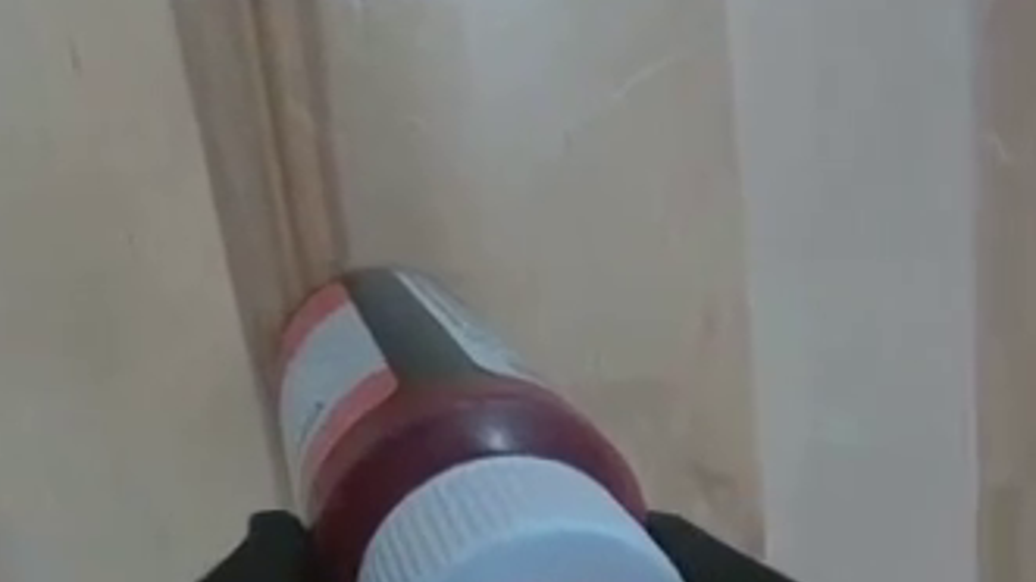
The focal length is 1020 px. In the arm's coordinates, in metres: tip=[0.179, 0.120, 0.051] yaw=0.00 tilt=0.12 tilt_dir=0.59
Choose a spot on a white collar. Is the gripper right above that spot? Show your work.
White collar: pixel (486, 546)
Spot straight below the gripper: (476, 550)
Offset right in the image ≈ -0.006 m
Offset up in the image ≈ 0.015 m
Image right, in the arm's axes = (cos(yaw), sin(yaw)) = (cos(0.00), sin(0.00)) = (1.000, 0.000)
Image up, in the arm's axes = (-sin(yaw), cos(yaw)) = (0.000, 1.000)
Move = offset right * image right + offset up * image up = -0.006 * (1.000, 0.000) + 0.015 * (0.000, 1.000) = (-0.006, 0.015) m
Target = tip + move = (0.179, 0.120) + (-0.006, 0.015) = (0.173, 0.135) m
Length of the move = sqrt((-0.006)^2 + 0.015^2) = 0.016 m
Lined up (within 0.02 m)? 0.016 < 0.02, so yes
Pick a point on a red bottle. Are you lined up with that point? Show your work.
Red bottle: pixel (455, 480)
Spot straight below the gripper: (476, 550)
Offset right in the image ≈ -0.007 m
Offset up in the image ≈ 0.016 m
Image right, in the arm's axes = (cos(yaw), sin(yaw)) = (cos(0.00), sin(0.00)) = (1.000, 0.000)
Image up, in the arm's axes = (-sin(yaw), cos(yaw)) = (0.000, 1.000)
Move = offset right * image right + offset up * image up = -0.007 * (1.000, 0.000) + 0.016 * (0.000, 1.000) = (-0.007, 0.016) m
Target = tip + move = (0.179, 0.120) + (-0.007, 0.016) = (0.172, 0.136) m
Length of the move = sqrt((-0.007)^2 + 0.016^2) = 0.017 m
Lined up (within 0.02 m)? 0.017 < 0.02, so yes
